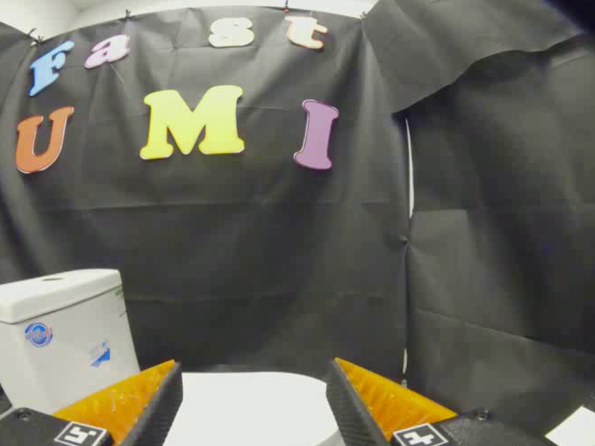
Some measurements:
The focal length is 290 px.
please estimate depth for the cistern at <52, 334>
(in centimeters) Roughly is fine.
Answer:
29 centimeters
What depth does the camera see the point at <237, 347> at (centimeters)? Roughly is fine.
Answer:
108 centimeters
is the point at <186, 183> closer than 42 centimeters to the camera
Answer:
no
